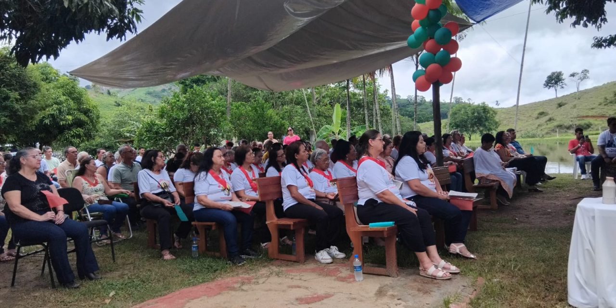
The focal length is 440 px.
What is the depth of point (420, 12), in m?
5.793
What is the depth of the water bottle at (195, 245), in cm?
539.8
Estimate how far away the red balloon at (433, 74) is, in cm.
626.6
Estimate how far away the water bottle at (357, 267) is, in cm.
405.1
